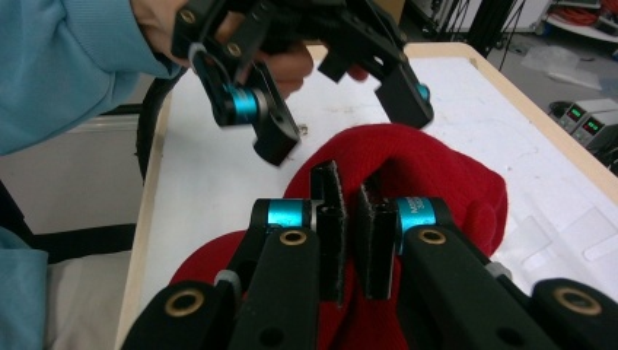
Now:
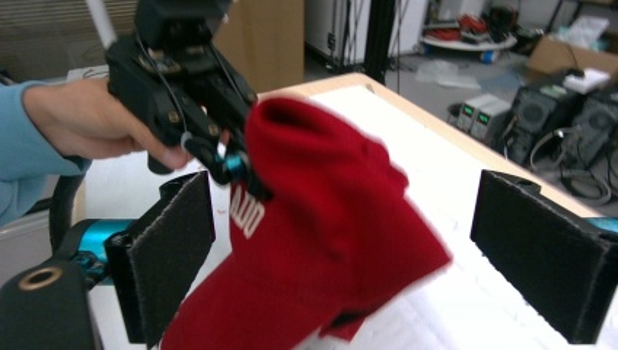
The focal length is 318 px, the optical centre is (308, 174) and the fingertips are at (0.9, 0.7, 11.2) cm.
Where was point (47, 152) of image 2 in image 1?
[142, 48]
